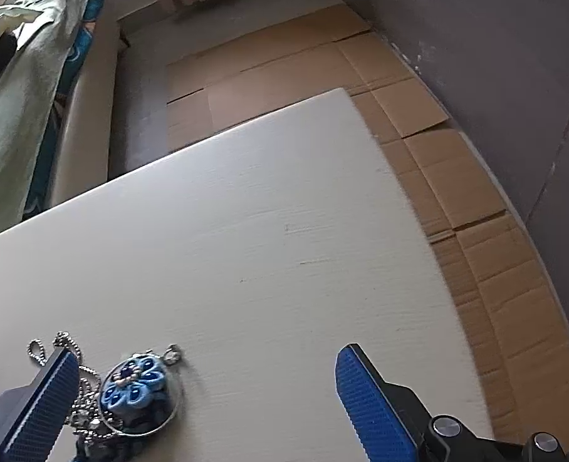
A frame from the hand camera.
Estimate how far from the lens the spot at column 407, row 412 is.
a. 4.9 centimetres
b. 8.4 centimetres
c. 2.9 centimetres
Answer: b
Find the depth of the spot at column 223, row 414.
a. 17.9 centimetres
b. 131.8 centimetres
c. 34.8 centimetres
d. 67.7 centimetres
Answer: a
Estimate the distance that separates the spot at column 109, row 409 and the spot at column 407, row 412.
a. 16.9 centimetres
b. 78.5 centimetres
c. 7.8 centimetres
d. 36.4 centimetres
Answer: a
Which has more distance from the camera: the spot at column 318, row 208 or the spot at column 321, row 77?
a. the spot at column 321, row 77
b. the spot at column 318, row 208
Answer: a
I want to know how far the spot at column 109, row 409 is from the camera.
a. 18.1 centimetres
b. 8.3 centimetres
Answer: a
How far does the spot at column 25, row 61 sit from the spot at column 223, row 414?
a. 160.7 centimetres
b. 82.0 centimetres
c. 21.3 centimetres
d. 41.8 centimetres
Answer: b
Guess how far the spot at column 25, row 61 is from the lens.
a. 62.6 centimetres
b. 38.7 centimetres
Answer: a
